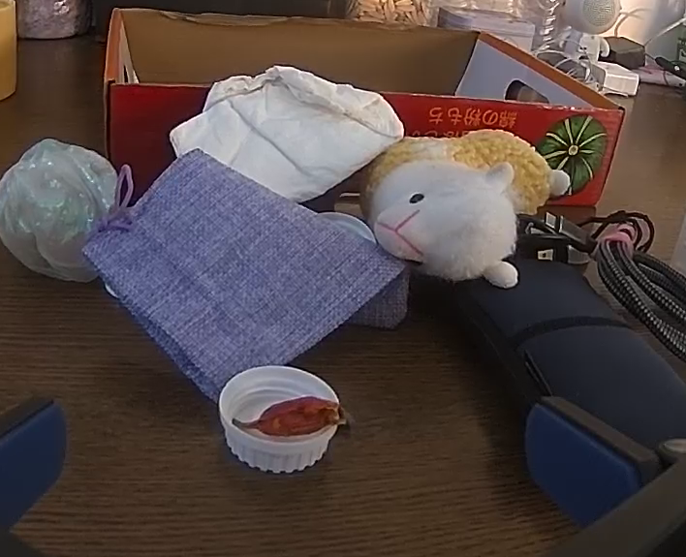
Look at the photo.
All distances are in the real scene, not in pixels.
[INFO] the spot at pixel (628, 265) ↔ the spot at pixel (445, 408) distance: 13 cm.
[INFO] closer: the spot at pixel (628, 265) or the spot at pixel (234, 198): The spot at pixel (234, 198).
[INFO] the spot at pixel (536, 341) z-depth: 28 cm.
